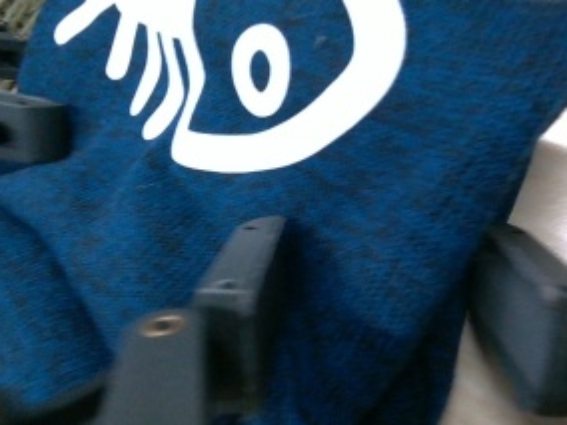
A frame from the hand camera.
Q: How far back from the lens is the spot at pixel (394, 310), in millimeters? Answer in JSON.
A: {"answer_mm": 76}
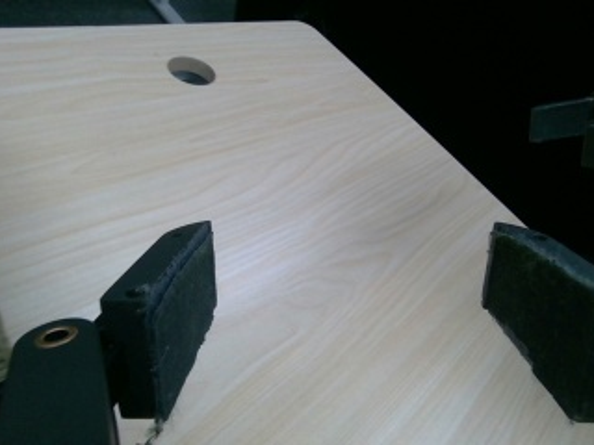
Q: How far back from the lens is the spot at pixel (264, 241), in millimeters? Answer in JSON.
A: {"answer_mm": 325}
